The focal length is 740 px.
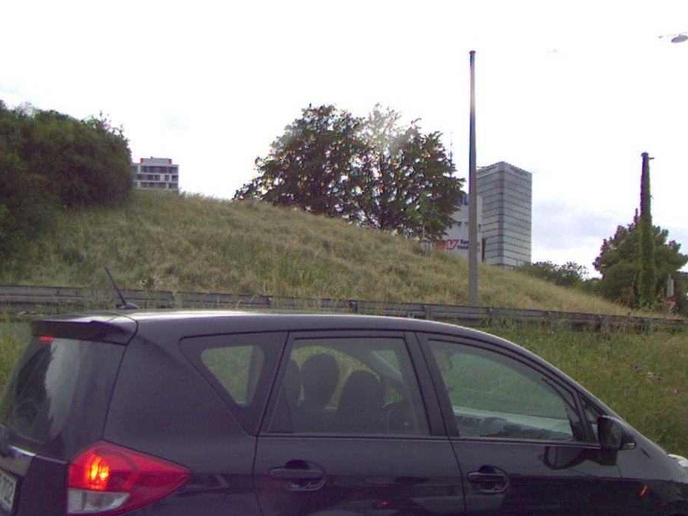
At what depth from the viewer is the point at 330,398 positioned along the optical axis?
3.15 m

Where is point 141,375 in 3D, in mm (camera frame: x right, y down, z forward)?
(-674, 372, 2379)

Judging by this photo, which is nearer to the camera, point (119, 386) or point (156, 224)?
point (119, 386)

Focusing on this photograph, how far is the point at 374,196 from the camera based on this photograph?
51.4m

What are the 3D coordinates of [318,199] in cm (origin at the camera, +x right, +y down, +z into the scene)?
(-195, -395, 5340)

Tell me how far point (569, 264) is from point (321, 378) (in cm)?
7789

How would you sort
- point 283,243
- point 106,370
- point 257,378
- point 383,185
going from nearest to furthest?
1. point 106,370
2. point 257,378
3. point 283,243
4. point 383,185

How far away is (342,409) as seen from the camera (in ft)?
10.3

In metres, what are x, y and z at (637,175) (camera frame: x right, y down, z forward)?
(17.92, -4.73, 51.20)

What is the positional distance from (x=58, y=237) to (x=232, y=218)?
36.1 feet

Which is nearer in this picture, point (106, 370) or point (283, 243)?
point (106, 370)

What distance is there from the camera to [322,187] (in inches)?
2124

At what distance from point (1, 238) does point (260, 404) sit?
924 inches

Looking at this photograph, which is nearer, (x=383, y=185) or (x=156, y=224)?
(x=156, y=224)

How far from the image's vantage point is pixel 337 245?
37182 millimetres

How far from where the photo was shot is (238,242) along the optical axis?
31.6 m

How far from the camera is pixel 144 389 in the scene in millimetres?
2380

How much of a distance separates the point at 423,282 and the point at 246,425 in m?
32.1

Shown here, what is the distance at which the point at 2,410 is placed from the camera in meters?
2.31

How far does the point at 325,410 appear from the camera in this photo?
3120 millimetres

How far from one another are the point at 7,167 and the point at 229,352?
983 inches

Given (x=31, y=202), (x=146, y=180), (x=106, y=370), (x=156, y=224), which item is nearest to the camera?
(x=106, y=370)

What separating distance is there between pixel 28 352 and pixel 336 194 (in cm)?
5392
